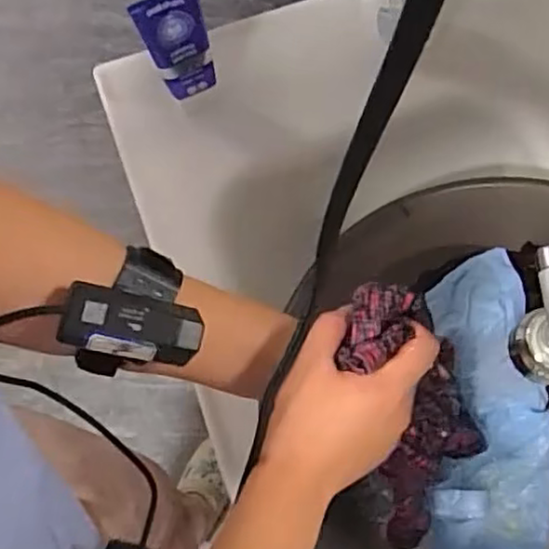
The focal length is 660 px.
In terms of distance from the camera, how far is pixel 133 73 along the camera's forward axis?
26.83 inches

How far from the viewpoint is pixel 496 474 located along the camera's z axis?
55.7 cm

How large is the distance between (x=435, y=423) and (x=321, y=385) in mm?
131

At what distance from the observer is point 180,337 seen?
36.3 cm

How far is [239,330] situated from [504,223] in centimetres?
29.4

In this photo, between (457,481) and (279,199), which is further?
(279,199)

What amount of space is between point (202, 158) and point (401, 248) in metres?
0.229

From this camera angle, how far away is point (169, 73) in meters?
0.618

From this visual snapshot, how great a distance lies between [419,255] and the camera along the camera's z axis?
624 millimetres

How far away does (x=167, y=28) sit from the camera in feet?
1.896

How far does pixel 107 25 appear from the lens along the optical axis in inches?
33.84

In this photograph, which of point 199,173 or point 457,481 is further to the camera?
point 199,173

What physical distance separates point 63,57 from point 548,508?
761mm

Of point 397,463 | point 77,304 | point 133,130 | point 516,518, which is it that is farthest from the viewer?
point 133,130

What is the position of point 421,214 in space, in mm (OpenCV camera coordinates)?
(137, -55, 597)

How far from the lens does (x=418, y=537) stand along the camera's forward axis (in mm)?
534

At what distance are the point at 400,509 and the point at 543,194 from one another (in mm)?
291

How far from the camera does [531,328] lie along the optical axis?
0.428 meters

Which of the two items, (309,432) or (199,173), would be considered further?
(199,173)

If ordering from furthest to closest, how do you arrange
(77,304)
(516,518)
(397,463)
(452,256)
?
(452,256)
(516,518)
(397,463)
(77,304)

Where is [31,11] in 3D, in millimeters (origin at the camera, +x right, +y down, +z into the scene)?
(-284, -311, 817)

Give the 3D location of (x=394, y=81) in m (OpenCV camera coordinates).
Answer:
(0.023, -0.037, 0.123)

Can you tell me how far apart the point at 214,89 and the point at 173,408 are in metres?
0.896
